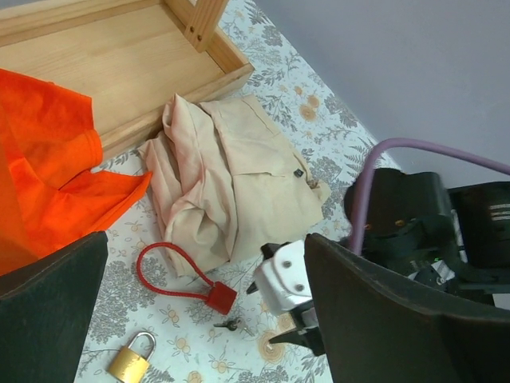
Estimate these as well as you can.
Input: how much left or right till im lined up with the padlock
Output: The side offset from the fingertips to the padlock works out to 3.5 in left.
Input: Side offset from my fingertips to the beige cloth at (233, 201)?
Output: The side-to-side move that centers the gripper on the beige cloth is 1.2 in right.
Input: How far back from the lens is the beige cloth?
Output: The camera sees the beige cloth at a depth of 17.6 in.
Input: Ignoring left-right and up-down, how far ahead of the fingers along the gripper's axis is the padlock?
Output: Depth-wise, along the approach, the padlock lies in front of the fingers by 0.6 in.
